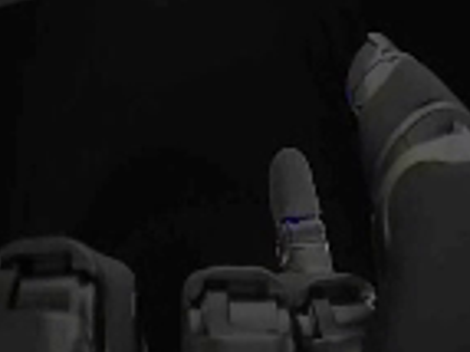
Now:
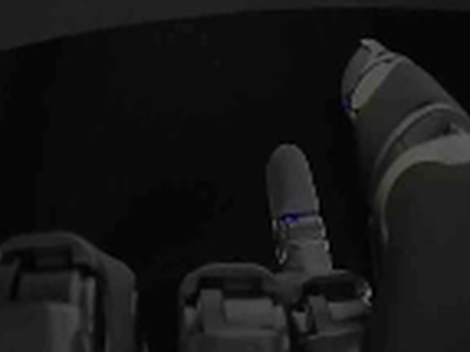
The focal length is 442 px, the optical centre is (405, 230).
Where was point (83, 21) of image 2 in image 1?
out of view
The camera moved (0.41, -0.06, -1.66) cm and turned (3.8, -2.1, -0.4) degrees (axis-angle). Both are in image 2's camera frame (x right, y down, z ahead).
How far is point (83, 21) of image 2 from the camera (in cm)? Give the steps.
Same point in image 1: out of view, so can't triangulate
Estimated depth ≈ 26.9 cm
